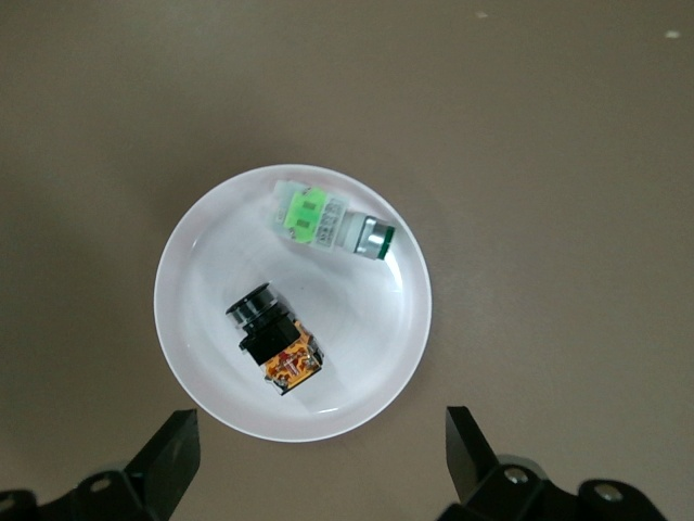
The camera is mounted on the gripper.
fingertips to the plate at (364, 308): 13 centimetres
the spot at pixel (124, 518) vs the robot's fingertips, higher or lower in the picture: lower
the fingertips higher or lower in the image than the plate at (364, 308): lower
